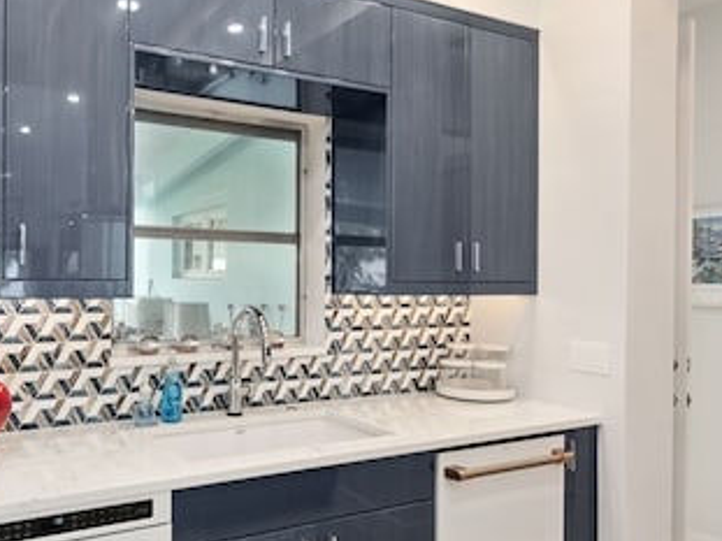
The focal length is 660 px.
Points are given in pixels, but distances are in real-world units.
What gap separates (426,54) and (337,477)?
1.61 m

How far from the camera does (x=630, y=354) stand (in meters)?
2.67

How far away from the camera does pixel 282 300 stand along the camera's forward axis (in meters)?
2.81

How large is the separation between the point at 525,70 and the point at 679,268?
991mm

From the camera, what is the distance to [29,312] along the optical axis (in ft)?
6.49

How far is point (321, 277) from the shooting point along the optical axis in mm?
2775

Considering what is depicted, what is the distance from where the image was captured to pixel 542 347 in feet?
9.65

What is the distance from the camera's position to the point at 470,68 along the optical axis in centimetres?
278

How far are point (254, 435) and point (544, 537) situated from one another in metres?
1.08

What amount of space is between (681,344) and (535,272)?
62 centimetres

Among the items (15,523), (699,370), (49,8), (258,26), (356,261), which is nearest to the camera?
(15,523)

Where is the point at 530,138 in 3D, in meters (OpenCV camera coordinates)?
(0.67, -0.55, 2.97)

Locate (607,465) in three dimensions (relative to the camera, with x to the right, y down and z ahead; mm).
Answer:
(879, 729, 2701)

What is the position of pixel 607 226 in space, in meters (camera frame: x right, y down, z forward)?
(0.89, -0.16, 2.74)

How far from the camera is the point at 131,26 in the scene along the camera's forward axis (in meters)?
1.90

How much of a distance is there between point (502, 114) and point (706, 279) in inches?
66.6

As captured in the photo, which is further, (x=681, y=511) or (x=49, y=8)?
(x=681, y=511)

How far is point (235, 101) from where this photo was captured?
2.51m

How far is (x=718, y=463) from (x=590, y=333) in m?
1.56

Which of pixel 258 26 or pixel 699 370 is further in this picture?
pixel 699 370

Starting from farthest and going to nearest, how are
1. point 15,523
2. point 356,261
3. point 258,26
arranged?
point 356,261
point 258,26
point 15,523

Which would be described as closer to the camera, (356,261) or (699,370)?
(356,261)

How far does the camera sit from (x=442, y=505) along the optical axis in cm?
222
